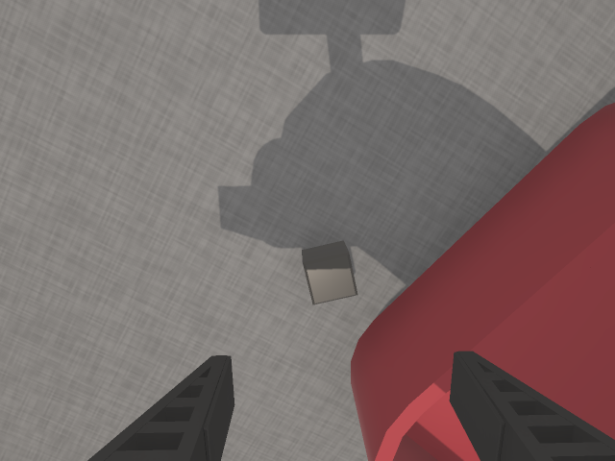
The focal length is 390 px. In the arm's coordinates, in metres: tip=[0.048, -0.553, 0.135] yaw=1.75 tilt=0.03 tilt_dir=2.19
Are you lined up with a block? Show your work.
Block: at (329, 272)
Where the gripper would land: (322, 274)
Offset right in the image ≈ 0.003 m
Offset up in the image ≈ 0.001 m
Image right, in the arm's axes = (cos(yaw), sin(yaw)) = (cos(1.75), sin(1.75)) = (-0.178, 0.984)
Image up, in the arm's axes = (-sin(yaw), cos(yaw)) = (-0.984, -0.178)
Move = offset right × image right + offset up × image up = 0.003 × (-0.178, 0.984) + 0.001 × (-0.984, -0.178) = (-0.002, 0.003) m
Goal = tip + move = (0.048, -0.553) + (-0.002, 0.003) = (0.046, -0.550) m
Distance to move = √((-0.002)² + 0.003²) = 0.004 m
Lined up (within 0.02 m)? 0.004 < 0.02, so yes
